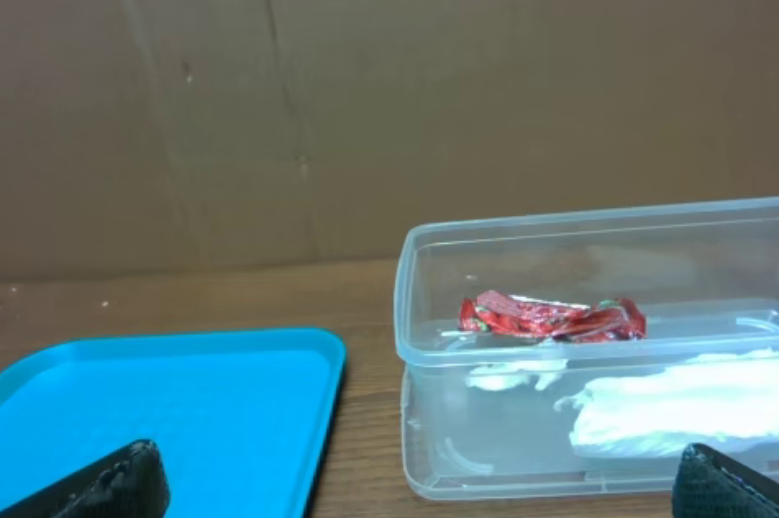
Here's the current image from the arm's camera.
### How much farther forward along the gripper's pointing direction is the tray at (143, 418) than the fingertips (centimeters)? Number only.
24.9

### Identify whether the tray at (143, 418) is left or right of the gripper in the image.
left

